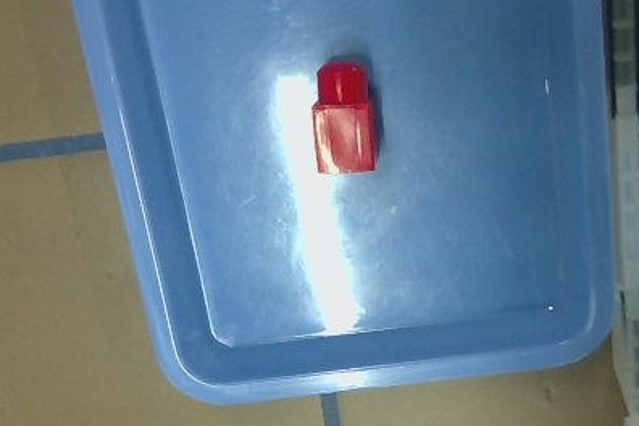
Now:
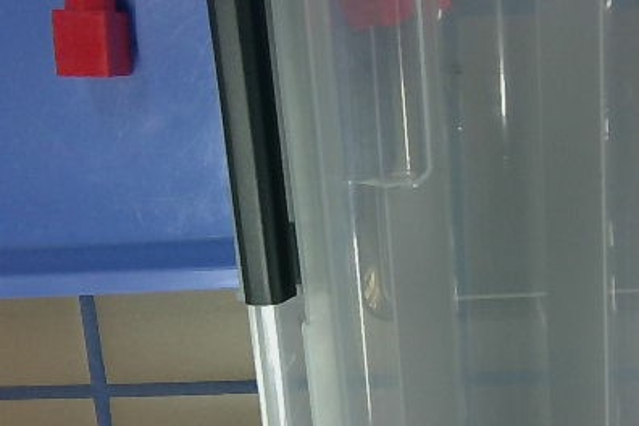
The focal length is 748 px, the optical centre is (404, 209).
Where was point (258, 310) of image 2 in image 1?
out of view
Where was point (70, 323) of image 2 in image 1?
[310, 414]
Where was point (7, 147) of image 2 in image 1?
[243, 243]
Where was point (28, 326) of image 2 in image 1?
[265, 421]
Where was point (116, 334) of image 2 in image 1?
[359, 422]
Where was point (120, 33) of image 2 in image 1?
[373, 120]
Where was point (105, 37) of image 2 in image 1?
[367, 129]
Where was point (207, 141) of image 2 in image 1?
[456, 221]
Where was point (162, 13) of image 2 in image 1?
[409, 93]
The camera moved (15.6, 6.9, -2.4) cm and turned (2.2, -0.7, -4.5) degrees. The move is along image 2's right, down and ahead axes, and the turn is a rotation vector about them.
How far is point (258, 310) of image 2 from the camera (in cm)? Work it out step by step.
Match in image 1: out of view, so can't triangulate
Depth by eye ≈ 29.9 cm
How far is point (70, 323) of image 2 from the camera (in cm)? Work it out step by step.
Match in image 1: (310, 414)
Lens distortion: small
Without the rotation = (310, 414) rotated by (-2.2, 0.7, 4.5) degrees = (301, 437)
Shift in x = 301 − 70 = 231 px
Pixels from centre = 301 − 404 = -103 px
Depth = (focal length × move right − pixels from centre × move ahead) ÷ shift = (748 × 15.6 − (-103) × (-2.4)) ÷ 231 = (11668.8 − 247.2) ÷ 231 = 11421.6 ÷ 231 = 49.4 cm
